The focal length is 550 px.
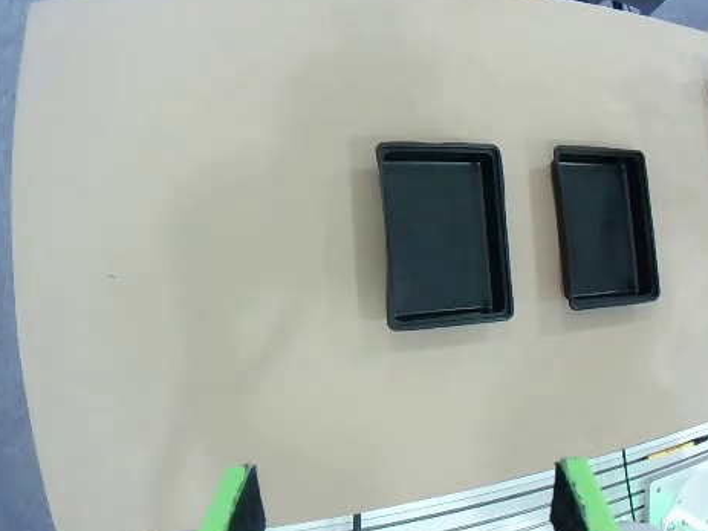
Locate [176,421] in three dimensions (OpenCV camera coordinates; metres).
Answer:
(-0.181, 0.153, 0.521)

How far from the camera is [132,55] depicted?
0.531 metres

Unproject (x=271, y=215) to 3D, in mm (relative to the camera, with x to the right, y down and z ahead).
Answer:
(-84, -51, 552)

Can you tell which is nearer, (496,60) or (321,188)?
(321,188)

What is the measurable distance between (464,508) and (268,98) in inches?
23.39

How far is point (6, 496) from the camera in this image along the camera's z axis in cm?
122.4

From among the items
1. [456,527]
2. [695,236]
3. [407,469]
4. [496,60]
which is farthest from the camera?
[456,527]

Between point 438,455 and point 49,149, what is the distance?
1.743 ft

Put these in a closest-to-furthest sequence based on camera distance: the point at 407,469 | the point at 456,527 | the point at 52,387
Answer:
the point at 52,387 → the point at 407,469 → the point at 456,527

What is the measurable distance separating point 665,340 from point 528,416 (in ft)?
0.754

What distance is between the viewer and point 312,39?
570 mm

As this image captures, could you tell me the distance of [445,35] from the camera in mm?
601

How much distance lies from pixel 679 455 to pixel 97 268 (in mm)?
917

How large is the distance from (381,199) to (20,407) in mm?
1229

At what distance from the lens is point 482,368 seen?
0.587 metres

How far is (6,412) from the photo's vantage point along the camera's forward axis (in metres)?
1.245

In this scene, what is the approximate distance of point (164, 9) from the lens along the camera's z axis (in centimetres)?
54.0

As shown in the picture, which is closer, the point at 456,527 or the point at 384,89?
the point at 384,89

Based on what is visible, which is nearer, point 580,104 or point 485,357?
point 485,357

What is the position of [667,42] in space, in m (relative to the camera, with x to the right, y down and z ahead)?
(0.451, -0.340, 0.674)

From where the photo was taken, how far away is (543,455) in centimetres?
59.7

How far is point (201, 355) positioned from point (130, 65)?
0.315 m

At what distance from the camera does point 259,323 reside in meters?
0.544
